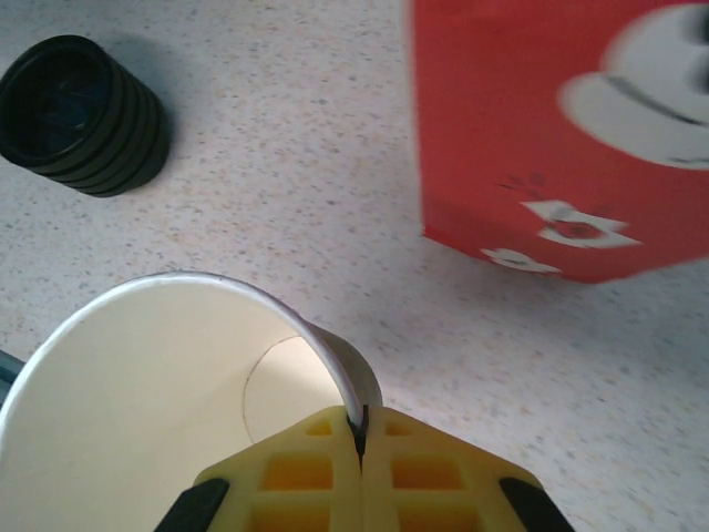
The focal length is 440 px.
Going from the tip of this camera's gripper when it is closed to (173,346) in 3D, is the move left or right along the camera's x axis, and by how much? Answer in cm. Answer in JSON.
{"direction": "left", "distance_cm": 5.6}

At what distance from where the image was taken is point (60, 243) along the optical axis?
0.329 m

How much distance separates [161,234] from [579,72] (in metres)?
0.298

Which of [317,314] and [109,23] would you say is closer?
[317,314]

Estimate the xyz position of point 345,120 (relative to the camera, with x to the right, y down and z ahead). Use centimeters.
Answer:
(-0.8, -10.4, 30.0)

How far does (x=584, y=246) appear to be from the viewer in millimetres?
163

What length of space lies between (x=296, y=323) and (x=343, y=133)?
23.7 centimetres

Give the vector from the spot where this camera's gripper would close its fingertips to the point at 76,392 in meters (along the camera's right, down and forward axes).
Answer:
(-0.071, -0.004, 0.014)

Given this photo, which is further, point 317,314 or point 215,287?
point 317,314

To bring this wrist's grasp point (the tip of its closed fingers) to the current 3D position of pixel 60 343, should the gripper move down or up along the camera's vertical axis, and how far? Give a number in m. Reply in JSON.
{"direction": "up", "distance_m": 0.018}

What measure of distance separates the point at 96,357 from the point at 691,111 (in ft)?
0.454

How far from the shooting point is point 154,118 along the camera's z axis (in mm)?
291

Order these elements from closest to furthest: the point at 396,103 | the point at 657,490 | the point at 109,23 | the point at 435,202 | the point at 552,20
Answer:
the point at 552,20, the point at 435,202, the point at 657,490, the point at 396,103, the point at 109,23

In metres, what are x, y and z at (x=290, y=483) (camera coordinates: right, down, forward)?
(-0.011, 0.036, 0.072)

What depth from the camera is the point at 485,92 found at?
0.310 feet

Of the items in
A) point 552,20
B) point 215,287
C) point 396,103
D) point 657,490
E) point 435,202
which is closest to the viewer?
point 552,20

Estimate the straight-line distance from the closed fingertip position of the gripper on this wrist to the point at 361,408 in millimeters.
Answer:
11

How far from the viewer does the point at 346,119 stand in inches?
11.80

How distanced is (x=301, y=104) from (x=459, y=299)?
0.573ft

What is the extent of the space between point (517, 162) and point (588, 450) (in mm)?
201

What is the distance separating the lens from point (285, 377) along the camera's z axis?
17.5 cm

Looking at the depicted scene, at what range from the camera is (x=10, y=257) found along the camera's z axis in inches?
13.21

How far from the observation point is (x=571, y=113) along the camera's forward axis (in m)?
0.089

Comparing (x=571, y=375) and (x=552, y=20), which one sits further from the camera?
(x=571, y=375)

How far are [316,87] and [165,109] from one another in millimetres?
119

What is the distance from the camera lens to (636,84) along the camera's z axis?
7.5 centimetres

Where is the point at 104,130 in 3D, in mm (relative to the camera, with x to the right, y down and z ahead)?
(-151, -84, 258)
